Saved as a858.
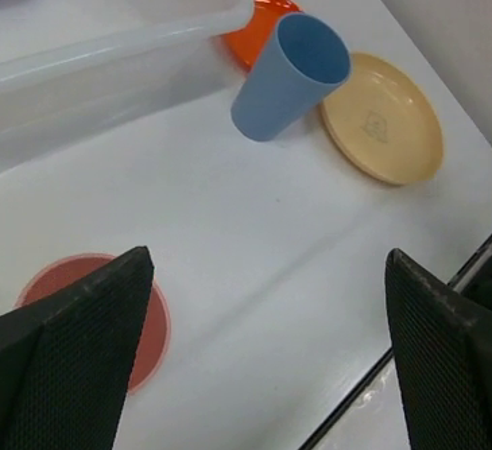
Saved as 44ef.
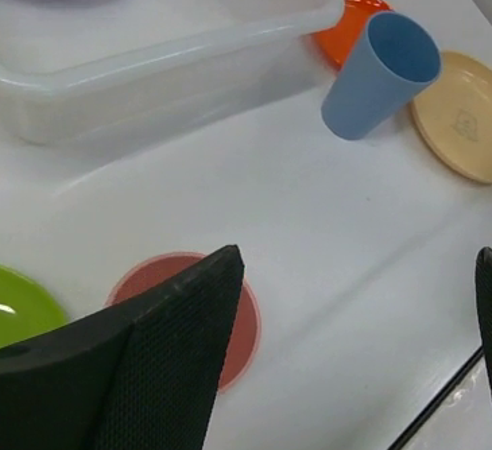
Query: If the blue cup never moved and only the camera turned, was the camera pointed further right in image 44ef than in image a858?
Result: no
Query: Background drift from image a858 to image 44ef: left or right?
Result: right
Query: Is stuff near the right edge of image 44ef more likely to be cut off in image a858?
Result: no
